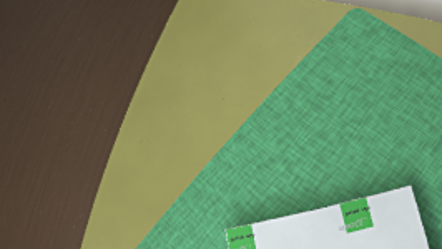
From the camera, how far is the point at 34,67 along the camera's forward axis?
1702mm

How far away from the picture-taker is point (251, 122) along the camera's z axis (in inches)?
20.18

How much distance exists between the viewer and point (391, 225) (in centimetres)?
39.0

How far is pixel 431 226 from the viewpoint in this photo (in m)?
0.40

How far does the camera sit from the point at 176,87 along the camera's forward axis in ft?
1.87

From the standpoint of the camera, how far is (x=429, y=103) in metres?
0.45

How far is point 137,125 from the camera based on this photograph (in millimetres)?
564
